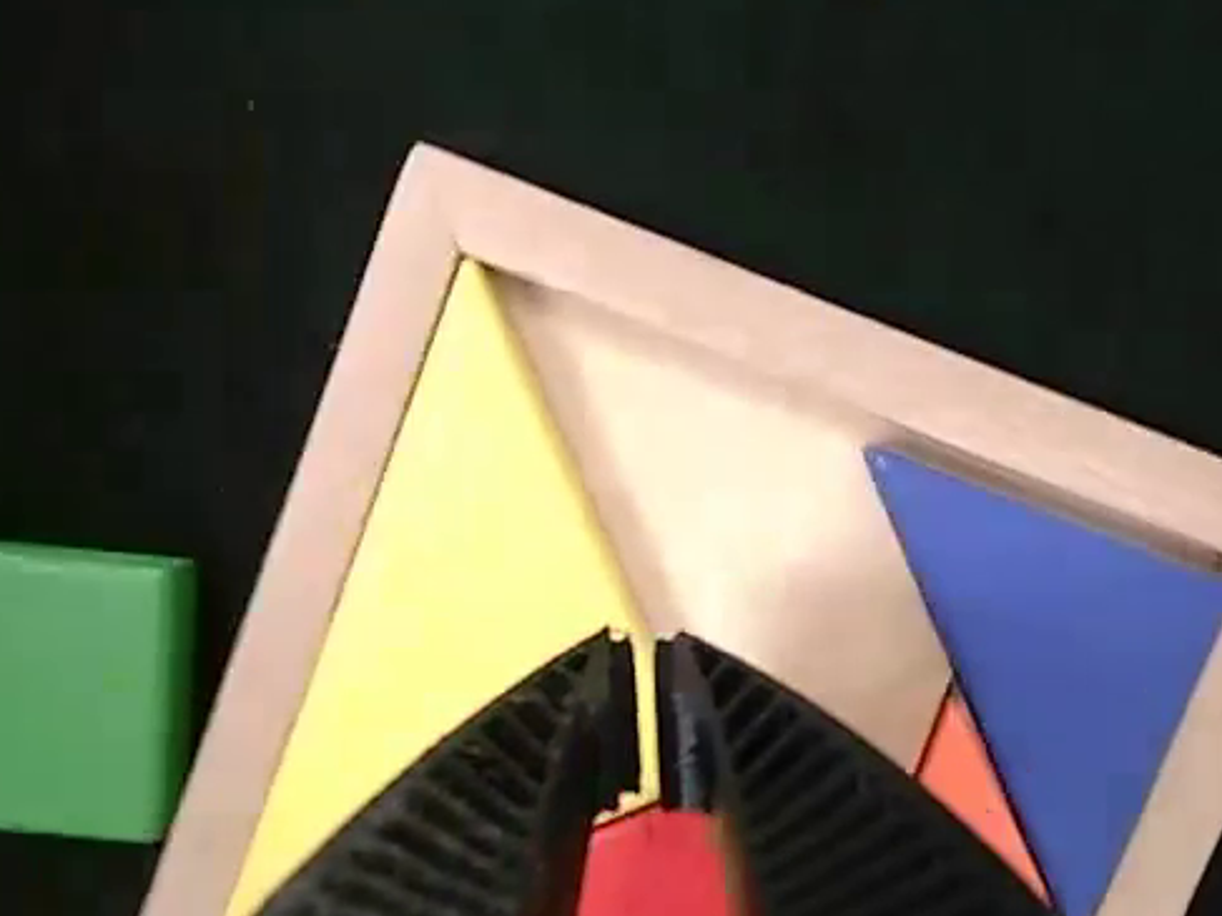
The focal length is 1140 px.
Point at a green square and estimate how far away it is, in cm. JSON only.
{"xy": [69, 643], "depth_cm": 14.1}
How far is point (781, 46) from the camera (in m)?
0.140
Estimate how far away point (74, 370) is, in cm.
14.6
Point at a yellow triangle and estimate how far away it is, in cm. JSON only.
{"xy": [485, 568], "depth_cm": 14.1}
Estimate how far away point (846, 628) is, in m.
0.147
